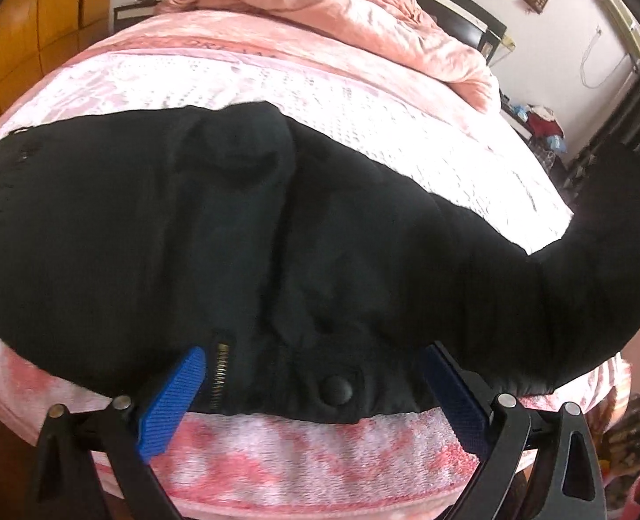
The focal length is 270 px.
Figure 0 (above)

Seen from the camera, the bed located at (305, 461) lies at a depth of 13 centimeters.
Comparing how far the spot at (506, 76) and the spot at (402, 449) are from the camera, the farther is the spot at (506, 76).
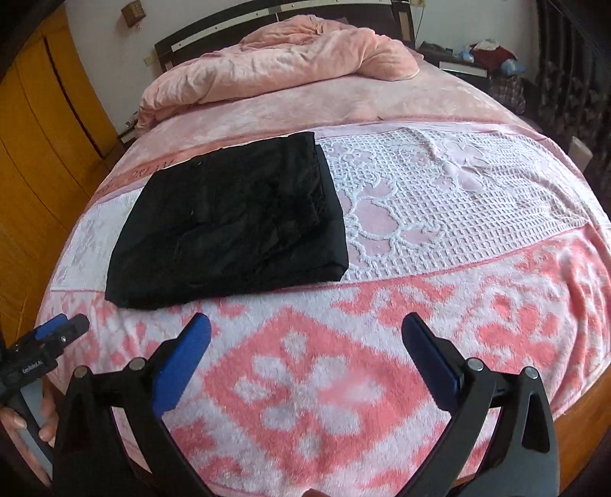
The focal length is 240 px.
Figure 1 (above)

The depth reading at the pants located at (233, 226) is 24 centimeters.
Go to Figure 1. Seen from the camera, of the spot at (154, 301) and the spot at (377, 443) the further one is the spot at (154, 301).
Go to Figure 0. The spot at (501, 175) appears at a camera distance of 47 centimeters.
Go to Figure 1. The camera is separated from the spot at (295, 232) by 23 centimeters.
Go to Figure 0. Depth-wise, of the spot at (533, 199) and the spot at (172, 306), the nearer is the spot at (172, 306).
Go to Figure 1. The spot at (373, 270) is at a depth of 26 centimeters.
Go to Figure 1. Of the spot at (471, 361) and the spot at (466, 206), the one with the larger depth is the spot at (466, 206).
